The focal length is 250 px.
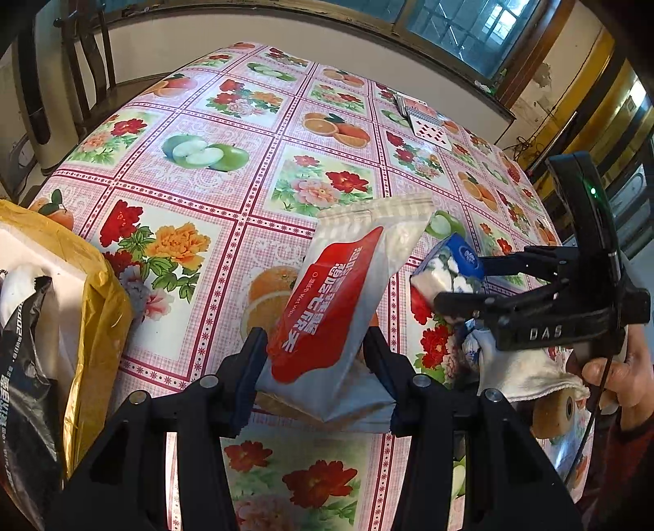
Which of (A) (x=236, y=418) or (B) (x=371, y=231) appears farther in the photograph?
(B) (x=371, y=231)

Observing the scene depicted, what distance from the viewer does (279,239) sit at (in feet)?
0.598

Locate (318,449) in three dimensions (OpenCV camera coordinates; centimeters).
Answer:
(0.3, 10.5, 11.9)

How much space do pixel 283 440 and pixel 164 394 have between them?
0.073 metres

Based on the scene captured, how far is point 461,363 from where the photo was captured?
171 mm

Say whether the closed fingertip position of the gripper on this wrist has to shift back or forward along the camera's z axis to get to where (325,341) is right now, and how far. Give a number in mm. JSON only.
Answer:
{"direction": "back", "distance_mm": 44}

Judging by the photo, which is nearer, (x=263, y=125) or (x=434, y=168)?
(x=263, y=125)

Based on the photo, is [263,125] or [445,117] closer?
[263,125]

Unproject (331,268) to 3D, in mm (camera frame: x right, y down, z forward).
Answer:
(8, 0, 115)

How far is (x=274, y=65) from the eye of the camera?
13.46 inches

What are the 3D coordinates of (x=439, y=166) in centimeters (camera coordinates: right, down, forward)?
(18.6, -15.1, 32.0)

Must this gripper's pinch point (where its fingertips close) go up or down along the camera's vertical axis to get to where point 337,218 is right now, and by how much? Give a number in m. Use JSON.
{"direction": "up", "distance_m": 0.062}

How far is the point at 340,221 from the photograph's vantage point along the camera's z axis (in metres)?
0.136

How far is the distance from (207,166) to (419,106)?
0.434m

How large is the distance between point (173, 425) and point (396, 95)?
0.564 m

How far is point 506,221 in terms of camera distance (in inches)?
12.56

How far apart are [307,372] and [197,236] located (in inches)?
5.06

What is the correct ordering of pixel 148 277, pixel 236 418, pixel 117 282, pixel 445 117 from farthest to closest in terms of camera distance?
pixel 445 117, pixel 148 277, pixel 117 282, pixel 236 418

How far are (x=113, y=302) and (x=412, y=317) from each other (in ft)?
0.638

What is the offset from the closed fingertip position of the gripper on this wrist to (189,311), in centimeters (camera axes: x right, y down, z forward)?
(-7.6, -0.8, 0.9)

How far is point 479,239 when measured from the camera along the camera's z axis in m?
0.259

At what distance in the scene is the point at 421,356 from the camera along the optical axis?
0.166 metres

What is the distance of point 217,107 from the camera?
0.237 meters

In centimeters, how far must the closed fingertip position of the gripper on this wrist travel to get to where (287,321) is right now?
2.9

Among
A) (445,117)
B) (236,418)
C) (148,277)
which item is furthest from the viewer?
(445,117)

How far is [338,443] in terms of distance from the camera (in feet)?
0.404
